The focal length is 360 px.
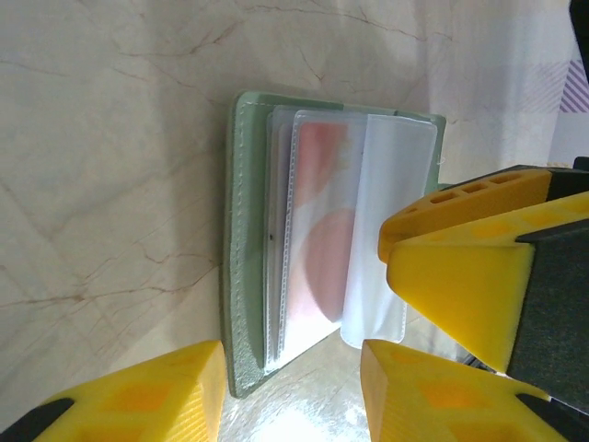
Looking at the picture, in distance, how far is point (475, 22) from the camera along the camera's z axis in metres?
0.243

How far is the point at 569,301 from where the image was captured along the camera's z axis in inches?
3.28

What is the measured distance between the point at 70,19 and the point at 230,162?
5.0 centimetres

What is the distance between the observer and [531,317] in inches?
3.38

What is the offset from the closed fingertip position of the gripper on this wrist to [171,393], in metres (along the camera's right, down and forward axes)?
(-0.022, -0.004, -0.028)

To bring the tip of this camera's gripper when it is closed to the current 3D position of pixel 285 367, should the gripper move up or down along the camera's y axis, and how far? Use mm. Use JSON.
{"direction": "down", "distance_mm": 29}

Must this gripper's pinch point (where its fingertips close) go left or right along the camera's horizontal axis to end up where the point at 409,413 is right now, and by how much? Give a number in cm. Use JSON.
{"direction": "right", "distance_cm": 1.9}

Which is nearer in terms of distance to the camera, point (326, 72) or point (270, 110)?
point (270, 110)

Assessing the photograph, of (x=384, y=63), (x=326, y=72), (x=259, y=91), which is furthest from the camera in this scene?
(x=384, y=63)

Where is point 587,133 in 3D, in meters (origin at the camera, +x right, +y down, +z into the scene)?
(0.509, -0.152, 0.611)

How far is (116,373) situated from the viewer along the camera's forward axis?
2.81 inches

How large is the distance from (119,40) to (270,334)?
101mm

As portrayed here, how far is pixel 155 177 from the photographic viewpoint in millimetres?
97

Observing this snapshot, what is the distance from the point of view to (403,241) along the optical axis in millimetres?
109

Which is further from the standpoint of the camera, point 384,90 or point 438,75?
point 438,75

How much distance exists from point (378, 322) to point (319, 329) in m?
0.027

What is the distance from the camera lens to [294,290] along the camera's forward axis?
131 mm

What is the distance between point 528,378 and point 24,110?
0.431 feet

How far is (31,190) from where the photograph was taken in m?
0.077

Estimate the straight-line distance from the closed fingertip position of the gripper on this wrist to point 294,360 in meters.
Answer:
0.075

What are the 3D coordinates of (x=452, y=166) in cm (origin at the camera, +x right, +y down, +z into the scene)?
(11.8, -4.1, 26.1)

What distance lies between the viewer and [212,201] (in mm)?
112

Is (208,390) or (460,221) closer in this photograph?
(208,390)

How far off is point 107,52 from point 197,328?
83 millimetres

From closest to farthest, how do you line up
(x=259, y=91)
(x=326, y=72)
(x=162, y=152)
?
(x=162, y=152) < (x=259, y=91) < (x=326, y=72)

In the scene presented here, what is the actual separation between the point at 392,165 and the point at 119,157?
0.393 feet

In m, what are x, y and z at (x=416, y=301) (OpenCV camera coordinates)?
(0.038, 0.023, 0.106)
